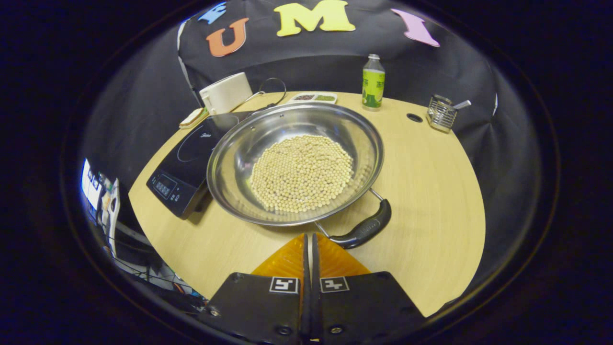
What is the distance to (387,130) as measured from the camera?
33.9cm

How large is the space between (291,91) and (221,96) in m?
0.307

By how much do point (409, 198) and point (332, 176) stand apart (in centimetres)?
13.9

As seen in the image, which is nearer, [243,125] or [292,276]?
[292,276]

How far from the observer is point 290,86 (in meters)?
0.638

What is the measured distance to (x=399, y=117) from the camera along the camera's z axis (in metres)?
0.376

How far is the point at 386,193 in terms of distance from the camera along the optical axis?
22.8 centimetres

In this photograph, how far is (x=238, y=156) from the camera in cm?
26.8

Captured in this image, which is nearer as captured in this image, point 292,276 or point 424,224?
point 292,276

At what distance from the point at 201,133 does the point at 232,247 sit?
1.135 feet

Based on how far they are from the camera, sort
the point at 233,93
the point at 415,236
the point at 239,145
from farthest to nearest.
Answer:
1. the point at 233,93
2. the point at 239,145
3. the point at 415,236

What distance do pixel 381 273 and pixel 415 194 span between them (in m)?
0.210

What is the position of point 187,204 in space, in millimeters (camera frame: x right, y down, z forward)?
(-198, 54, 193)

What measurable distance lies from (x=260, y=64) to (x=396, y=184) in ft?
2.700

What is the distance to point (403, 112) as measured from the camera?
0.397 meters

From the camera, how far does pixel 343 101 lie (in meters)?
0.469

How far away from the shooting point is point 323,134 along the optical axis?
29.3 cm

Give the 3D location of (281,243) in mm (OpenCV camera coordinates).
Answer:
(-38, 107, 196)

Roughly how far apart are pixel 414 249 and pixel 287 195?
0.709 feet

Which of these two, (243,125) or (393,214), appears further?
(243,125)

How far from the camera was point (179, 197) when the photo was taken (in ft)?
0.661

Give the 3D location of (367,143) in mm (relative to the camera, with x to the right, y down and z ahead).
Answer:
(94, -58, 223)

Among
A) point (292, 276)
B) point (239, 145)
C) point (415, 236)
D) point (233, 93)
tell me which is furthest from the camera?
point (233, 93)
